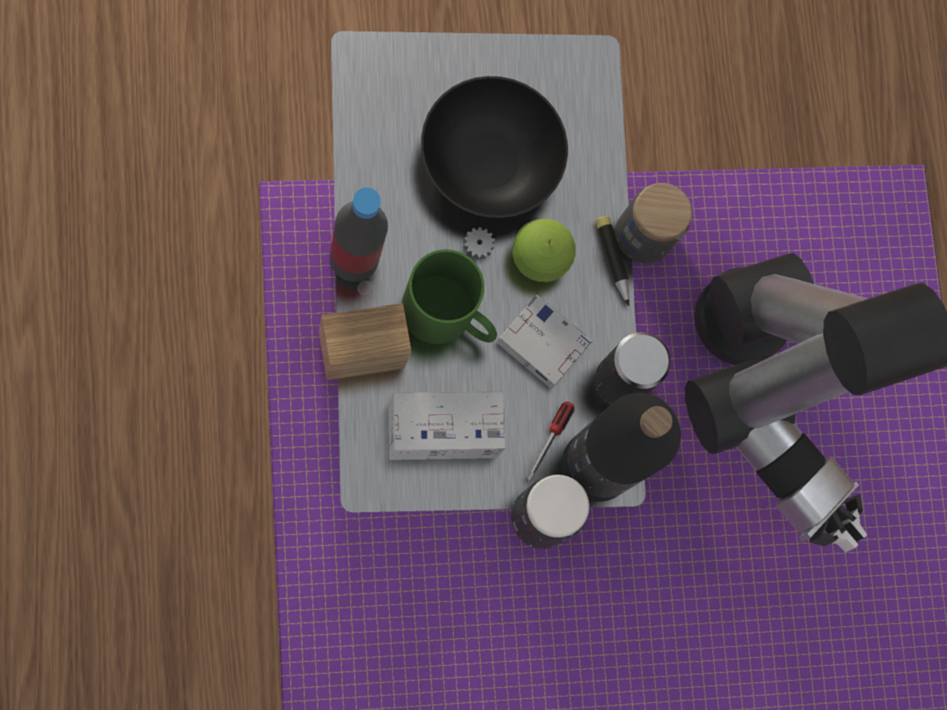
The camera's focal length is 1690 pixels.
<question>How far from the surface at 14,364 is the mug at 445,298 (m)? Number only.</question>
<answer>1.11</answer>
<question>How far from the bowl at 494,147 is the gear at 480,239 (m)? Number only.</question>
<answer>0.12</answer>
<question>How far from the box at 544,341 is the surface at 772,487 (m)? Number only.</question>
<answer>0.32</answer>
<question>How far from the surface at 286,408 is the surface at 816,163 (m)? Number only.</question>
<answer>1.48</answer>
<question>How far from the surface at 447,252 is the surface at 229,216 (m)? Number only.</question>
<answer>1.10</answer>
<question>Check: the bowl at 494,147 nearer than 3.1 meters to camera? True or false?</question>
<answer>true</answer>
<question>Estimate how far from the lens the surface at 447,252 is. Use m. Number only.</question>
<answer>1.94</answer>
